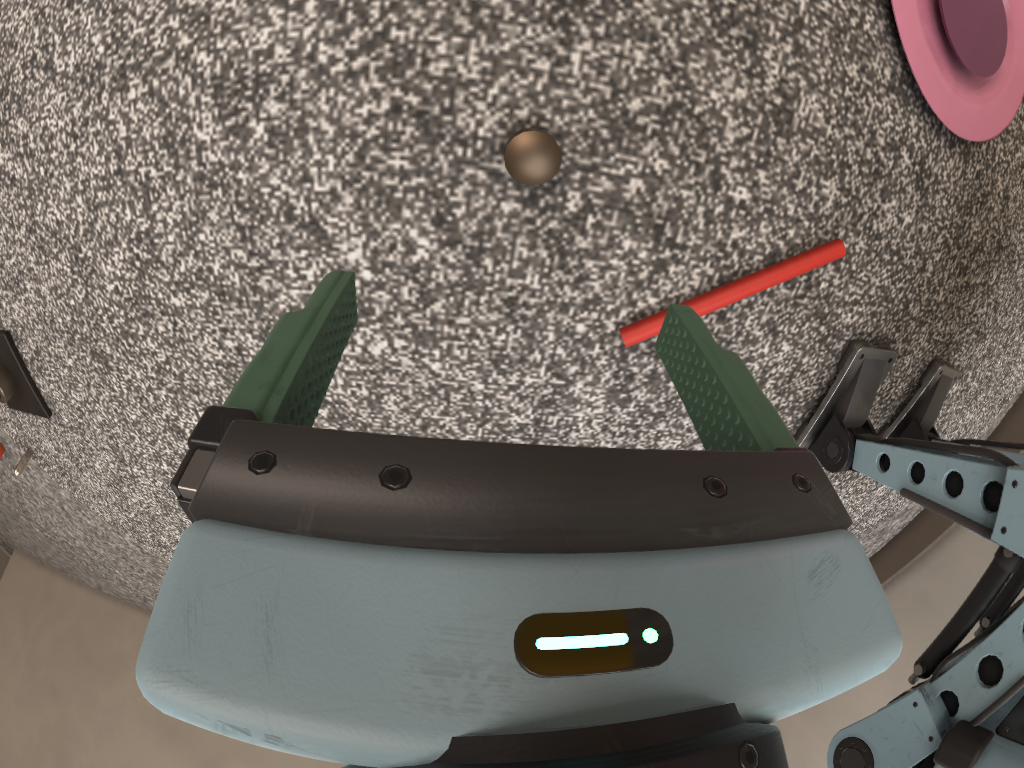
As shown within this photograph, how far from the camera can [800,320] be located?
41.8cm

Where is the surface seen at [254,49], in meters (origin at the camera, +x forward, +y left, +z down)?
(0.232, 0.203, -0.264)

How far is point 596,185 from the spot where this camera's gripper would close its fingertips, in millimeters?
235

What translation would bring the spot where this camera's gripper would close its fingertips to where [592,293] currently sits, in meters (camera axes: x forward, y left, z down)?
(0.247, -0.074, -0.058)

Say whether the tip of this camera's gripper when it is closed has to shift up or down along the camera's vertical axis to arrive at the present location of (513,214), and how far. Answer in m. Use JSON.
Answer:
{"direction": "up", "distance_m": 0.114}

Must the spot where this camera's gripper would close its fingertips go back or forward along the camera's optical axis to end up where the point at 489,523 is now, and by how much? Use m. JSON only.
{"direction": "back", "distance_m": 0.094}

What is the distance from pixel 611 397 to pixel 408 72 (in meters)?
0.38

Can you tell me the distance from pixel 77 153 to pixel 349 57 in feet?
1.07

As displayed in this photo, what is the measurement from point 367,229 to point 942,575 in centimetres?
153.5

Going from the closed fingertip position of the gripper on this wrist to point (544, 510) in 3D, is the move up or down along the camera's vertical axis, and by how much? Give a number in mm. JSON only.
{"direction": "down", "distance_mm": 44}

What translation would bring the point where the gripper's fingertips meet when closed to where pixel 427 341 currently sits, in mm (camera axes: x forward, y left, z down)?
(277, 85, -16)

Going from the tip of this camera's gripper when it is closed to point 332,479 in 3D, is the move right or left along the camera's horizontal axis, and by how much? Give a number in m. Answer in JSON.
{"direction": "left", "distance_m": 0.026}

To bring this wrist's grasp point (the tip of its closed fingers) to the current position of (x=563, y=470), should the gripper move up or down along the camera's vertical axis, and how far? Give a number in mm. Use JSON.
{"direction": "down", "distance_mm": 39}

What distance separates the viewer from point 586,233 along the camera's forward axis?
358 millimetres

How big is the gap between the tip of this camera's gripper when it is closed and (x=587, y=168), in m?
0.23

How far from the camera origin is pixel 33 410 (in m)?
0.46

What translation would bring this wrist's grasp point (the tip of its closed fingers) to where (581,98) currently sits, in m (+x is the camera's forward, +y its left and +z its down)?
(0.132, -0.052, -0.191)

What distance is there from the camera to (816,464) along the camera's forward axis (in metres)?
0.07

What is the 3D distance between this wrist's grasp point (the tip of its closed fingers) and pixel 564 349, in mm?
293

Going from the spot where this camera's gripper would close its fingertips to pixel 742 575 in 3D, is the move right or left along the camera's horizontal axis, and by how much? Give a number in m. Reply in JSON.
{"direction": "right", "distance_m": 0.031}
